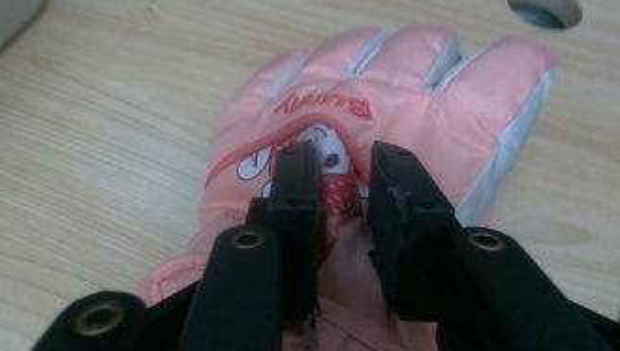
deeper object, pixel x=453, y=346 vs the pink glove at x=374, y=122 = pink glove at x=374, y=122
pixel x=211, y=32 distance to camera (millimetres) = 244
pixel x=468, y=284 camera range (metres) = 0.06
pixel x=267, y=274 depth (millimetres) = 63
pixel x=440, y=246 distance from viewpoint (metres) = 0.08
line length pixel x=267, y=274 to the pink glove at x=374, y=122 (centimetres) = 7
